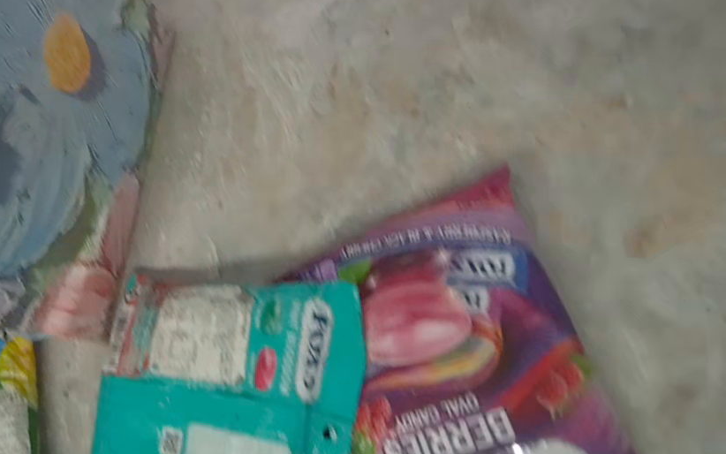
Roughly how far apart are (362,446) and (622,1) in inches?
9.42

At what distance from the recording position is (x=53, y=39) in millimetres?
258

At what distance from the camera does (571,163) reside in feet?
1.048

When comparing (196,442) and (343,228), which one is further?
(343,228)

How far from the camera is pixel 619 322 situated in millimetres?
303

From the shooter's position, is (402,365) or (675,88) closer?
(402,365)

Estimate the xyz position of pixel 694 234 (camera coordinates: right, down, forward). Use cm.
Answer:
(13.5, 0.0, 30.3)

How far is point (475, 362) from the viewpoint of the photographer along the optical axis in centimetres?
28.1

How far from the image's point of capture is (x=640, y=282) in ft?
0.998

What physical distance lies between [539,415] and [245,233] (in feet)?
0.559

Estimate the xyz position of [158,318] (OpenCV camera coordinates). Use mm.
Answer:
(-115, 48, 320)

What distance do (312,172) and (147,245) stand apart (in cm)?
11.6

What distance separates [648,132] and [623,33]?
49mm

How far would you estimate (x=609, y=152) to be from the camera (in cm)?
31.7

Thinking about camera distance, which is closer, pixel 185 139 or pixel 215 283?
pixel 215 283

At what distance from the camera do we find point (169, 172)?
374mm

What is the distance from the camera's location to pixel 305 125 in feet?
1.168
